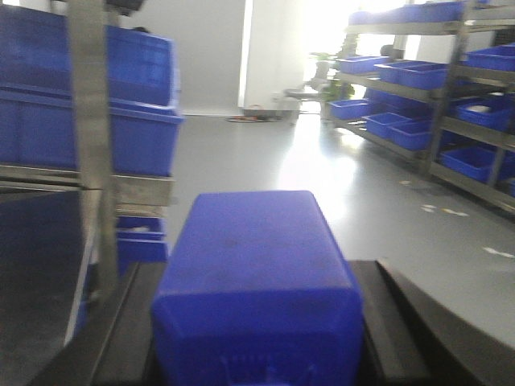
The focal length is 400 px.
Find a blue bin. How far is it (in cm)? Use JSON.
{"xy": [256, 305], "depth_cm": 7.3}
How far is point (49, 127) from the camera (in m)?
0.83
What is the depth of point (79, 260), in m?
0.58
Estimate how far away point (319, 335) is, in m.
0.07
